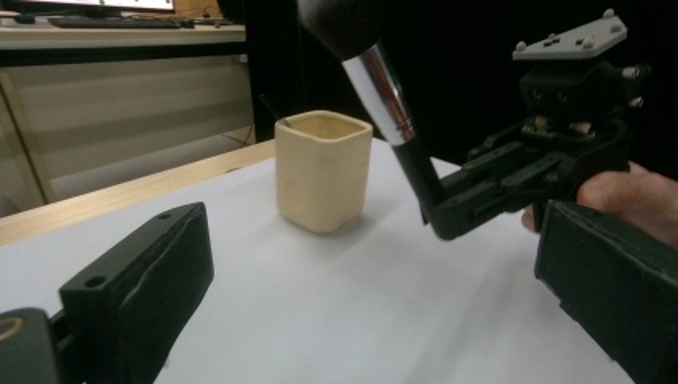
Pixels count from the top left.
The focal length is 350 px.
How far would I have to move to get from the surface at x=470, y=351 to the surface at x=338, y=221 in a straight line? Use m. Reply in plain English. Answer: About 0.173 metres.
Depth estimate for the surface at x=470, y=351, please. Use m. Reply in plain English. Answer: Somewhere near 0.260 metres.
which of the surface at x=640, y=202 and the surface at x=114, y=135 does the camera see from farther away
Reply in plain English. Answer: Probably the surface at x=114, y=135.
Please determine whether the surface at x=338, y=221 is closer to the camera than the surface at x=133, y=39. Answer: Yes.
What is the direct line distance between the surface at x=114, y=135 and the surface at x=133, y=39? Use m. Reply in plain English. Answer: 0.537 metres or so.
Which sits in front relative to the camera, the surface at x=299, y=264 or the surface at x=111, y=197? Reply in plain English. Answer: The surface at x=299, y=264, it seems.
